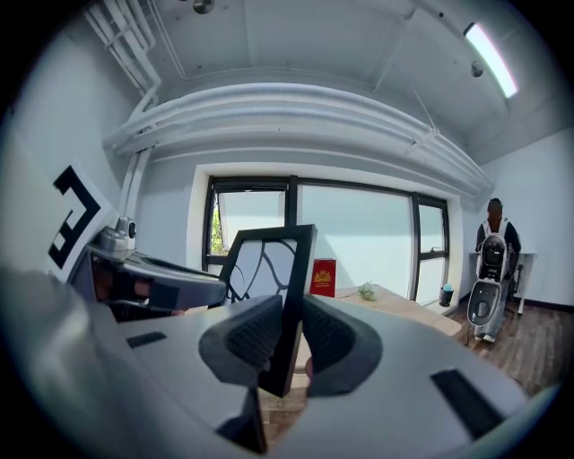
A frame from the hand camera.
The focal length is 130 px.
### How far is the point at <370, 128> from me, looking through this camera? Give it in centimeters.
Depth: 84.3 centimeters.

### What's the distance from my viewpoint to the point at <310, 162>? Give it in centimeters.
I'd say 111.5 centimeters.

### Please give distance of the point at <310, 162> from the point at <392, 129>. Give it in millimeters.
About 769 millimeters, straight-line.

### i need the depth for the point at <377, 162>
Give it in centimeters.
Somewhere near 117.0 centimeters.

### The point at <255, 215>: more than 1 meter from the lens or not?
yes

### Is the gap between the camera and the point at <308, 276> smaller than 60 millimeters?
no

